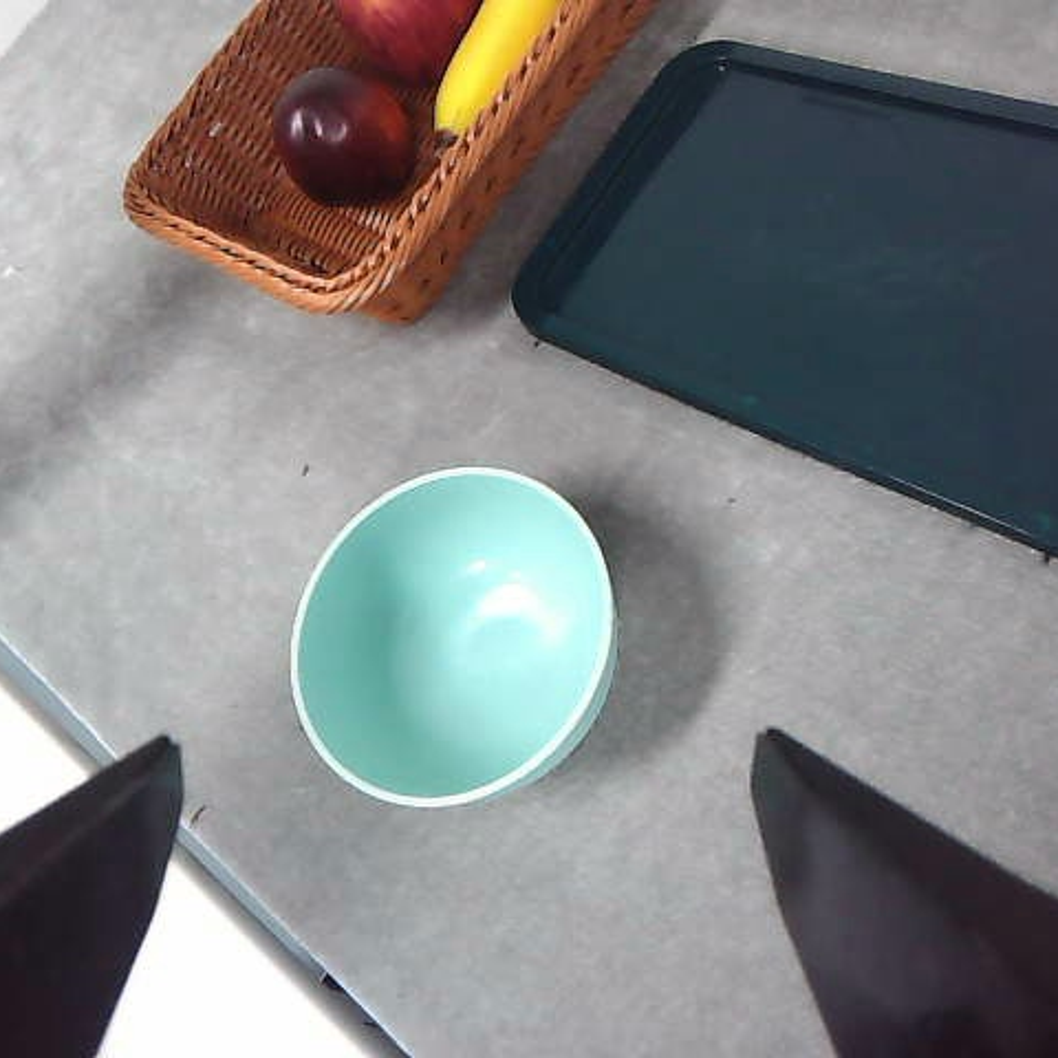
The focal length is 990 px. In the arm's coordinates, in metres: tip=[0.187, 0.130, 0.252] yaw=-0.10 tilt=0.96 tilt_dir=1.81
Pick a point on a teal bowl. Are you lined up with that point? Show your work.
Teal bowl: at (457, 616)
Going straight down, the gripper lands at: (784, 960)
Gap right in the image ≈ -0.100 m
Gap up in the image ≈ 0.122 m
Image right, in the arm's axes = (cos(yaw), sin(yaw)) = (cos(-0.10), sin(-0.10)) = (0.995, -0.100)
Image up, in the arm's axes = (-sin(yaw), cos(yaw)) = (0.100, 0.995)
Move = gap right * image right + gap up * image up = -0.100 * (0.995, -0.100) + 0.122 * (0.100, 0.995) = (-0.087, 0.131) m
Goal = tip + move = (0.187, 0.130) + (-0.087, 0.131) = (0.100, 0.261) m
Distance to move = sqrt((-0.087)^2 + 0.131^2) = 0.157 m
Lined up (within 0.02 m)? 0.157 >= 0.02, so no
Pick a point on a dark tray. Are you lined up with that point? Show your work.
Dark tray: at (893, 274)
Going straight down, the gripper lands at: (784, 960)
Gap right in the image ≈ 0.077 m
Gap up in the image ≈ 0.234 m
Image right, in the arm's axes = (cos(yaw), sin(yaw)) = (cos(-0.10), sin(-0.10)) = (0.995, -0.100)
Image up, in the arm's axes = (-sin(yaw), cos(yaw)) = (0.100, 0.995)
Move = gap right * image right + gap up * image up = 0.077 * (0.995, -0.100) + 0.234 * (0.100, 0.995) = (0.100, 0.225) m
Goal = tip + move = (0.187, 0.130) + (0.100, 0.225) = (0.287, 0.355) m
Distance to move = sqrt(0.100^2 + 0.225^2) = 0.246 m
Lined up (within 0.02 m)? 0.246 >= 0.02, so no
